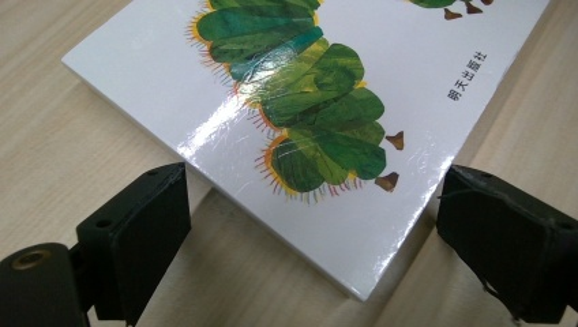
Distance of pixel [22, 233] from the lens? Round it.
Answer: about 10 cm
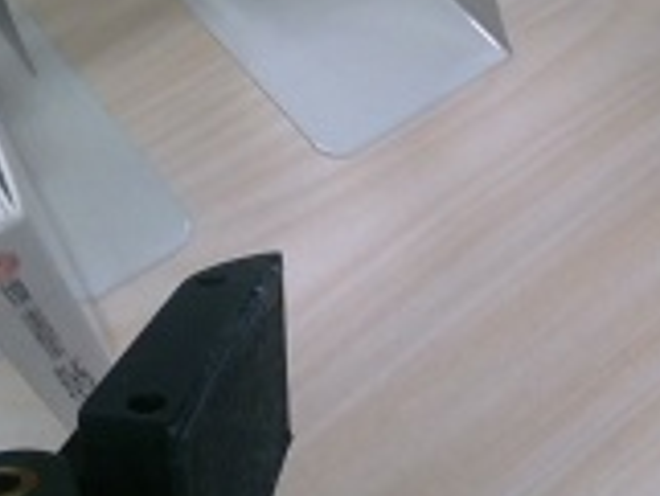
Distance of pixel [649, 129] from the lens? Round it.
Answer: about 32 cm
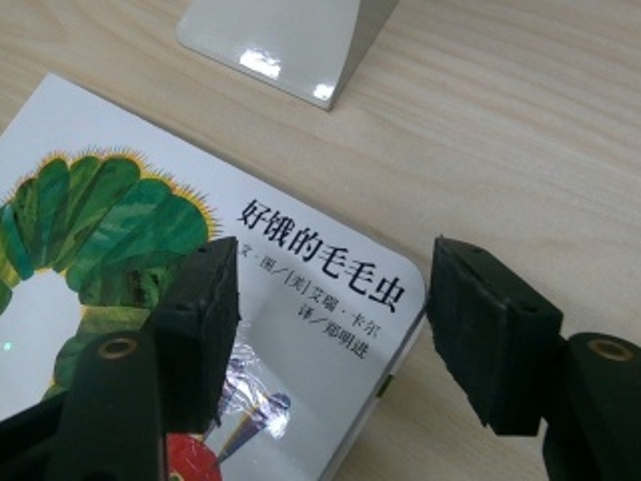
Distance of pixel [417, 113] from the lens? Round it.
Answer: about 17 cm
